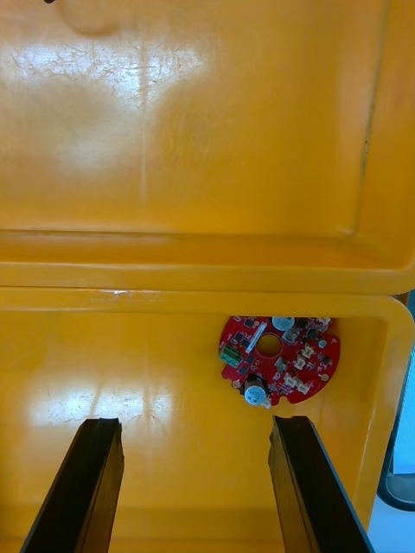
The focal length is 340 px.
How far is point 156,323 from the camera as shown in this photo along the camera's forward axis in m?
0.266

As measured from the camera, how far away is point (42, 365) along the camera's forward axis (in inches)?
10.87

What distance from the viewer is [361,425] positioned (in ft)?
0.733

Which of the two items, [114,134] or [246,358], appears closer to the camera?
[114,134]

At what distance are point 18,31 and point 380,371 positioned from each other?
0.307 metres

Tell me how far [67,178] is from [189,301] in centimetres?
12.6

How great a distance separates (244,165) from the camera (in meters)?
0.233

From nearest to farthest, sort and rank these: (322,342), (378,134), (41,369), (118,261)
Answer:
(118,261) < (378,134) < (322,342) < (41,369)

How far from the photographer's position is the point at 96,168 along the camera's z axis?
23.3cm

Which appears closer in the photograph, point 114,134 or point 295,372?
point 114,134

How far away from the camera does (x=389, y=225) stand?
205 mm

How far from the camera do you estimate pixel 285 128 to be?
227 mm

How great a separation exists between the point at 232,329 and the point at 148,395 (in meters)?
0.092

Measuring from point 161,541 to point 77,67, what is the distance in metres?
0.414

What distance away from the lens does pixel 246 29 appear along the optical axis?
21.0 centimetres

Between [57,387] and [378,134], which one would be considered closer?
[378,134]

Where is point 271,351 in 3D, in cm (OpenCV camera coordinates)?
(5.6, 6.6, 26.8)

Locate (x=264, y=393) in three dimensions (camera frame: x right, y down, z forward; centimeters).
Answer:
(4.9, 9.4, 25.5)

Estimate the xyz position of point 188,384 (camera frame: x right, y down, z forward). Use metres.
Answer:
(-0.009, 0.097, 0.281)

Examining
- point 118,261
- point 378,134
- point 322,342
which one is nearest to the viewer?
point 118,261

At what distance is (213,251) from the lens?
0.211 m

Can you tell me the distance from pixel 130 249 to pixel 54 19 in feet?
0.492

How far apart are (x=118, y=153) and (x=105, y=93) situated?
1.49 inches
